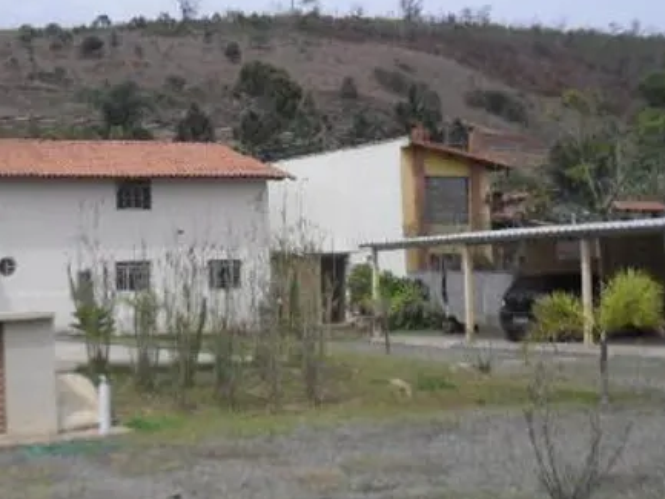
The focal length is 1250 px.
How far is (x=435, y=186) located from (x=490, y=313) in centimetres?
732

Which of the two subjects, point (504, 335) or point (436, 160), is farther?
point (436, 160)

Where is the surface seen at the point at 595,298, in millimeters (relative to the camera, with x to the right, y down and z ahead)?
(5776, 1077, 28393)

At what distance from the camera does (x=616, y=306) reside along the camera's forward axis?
17.3 metres

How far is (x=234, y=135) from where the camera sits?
2263 inches

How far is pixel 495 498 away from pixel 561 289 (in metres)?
20.8

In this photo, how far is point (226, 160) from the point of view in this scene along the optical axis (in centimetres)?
3749

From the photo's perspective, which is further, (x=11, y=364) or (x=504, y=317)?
(x=504, y=317)

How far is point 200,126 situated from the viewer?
51856 mm

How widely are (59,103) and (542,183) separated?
2596cm

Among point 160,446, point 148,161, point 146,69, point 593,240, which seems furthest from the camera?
point 146,69

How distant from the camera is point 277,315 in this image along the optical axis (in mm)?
18816

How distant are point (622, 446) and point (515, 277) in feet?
70.5

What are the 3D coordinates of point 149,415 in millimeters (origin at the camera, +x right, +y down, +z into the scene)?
(-2502, 2275, 17007)

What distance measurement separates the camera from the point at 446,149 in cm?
4058

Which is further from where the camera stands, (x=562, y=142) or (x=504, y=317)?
(x=562, y=142)

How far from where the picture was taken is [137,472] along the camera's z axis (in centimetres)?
1188

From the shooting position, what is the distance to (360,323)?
37.0m

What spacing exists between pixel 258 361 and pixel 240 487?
7.84 m

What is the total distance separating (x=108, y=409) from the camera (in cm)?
1597

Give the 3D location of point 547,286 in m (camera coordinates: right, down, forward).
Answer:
(5.12, 0.87, 30.63)

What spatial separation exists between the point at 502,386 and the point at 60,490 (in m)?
10.1

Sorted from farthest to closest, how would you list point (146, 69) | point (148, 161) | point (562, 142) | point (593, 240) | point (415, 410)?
point (146, 69)
point (562, 142)
point (148, 161)
point (593, 240)
point (415, 410)
